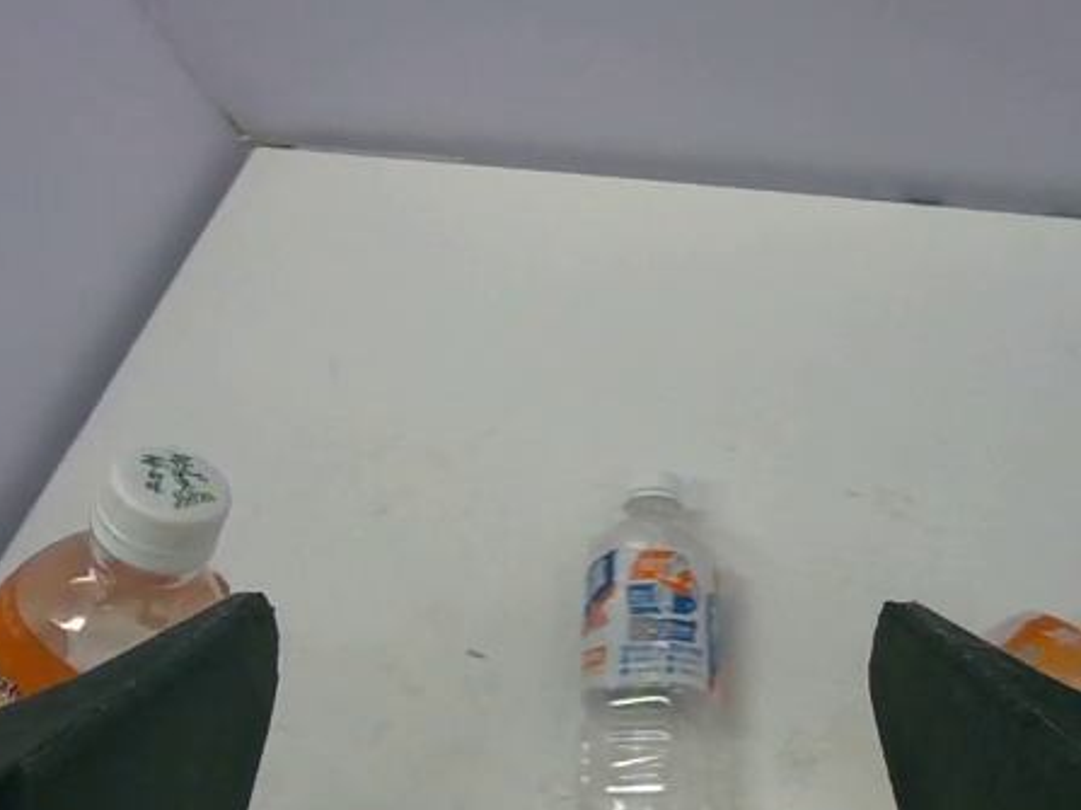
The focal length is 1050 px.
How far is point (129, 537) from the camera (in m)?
0.252
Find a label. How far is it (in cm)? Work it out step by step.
Location: (646, 651)
Edge pixels: (648, 686), (652, 546)
Apparent size = √((652 − 648)² + (686 − 546)²) = 140 px
Actual size ≈ 6.9 cm
Distance from the camera = focal length × actual size / apparent size = 1050 × 6.9 / 140 = 51.8 cm
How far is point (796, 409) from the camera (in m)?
0.612
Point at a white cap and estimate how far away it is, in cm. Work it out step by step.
Location: (160, 506)
Edge pixels: (105, 487), (219, 533)
Apparent size = √((219 − 105)² + (533 − 487)²) = 123 px
Actual size ≈ 2.9 cm
Distance from the camera = focal length × actual size / apparent size = 1050 × 2.9 / 123 = 24.8 cm
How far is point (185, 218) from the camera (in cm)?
84.9
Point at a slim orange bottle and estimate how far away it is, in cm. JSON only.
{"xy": [119, 581], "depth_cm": 25.7}
